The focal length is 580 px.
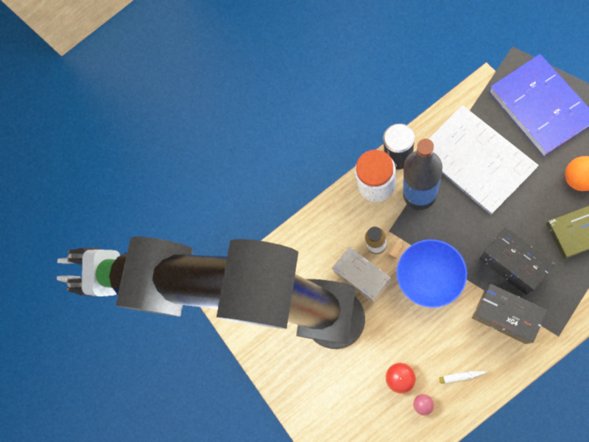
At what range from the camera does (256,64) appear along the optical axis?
2273 millimetres

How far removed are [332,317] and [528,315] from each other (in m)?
0.411

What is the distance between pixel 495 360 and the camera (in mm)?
1220

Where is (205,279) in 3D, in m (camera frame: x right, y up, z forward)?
(-0.126, -0.083, 0.829)

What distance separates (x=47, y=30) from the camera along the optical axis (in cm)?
229.1

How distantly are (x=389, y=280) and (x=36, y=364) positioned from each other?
1.500 m

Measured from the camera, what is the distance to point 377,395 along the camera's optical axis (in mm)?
1244

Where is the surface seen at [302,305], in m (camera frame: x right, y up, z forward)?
(0.012, -0.130, 0.895)

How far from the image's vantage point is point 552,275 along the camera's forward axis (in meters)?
1.241

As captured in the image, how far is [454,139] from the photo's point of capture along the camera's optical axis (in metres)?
1.333

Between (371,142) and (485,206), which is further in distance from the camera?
(371,142)

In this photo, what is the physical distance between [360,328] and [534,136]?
57.5cm

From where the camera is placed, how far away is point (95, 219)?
2.231 metres

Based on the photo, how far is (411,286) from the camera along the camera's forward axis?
4.183 feet

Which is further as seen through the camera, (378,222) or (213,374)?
(213,374)

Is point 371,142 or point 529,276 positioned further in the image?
point 371,142

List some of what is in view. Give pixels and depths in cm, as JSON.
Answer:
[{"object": "can", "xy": [398, 144], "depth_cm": 124.3}, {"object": "jar", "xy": [375, 175], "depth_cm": 123.2}, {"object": "bowl", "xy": [431, 273], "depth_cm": 128.1}, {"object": "ball", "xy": [423, 404], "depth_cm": 118.3}]

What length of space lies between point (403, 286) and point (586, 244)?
38.8cm
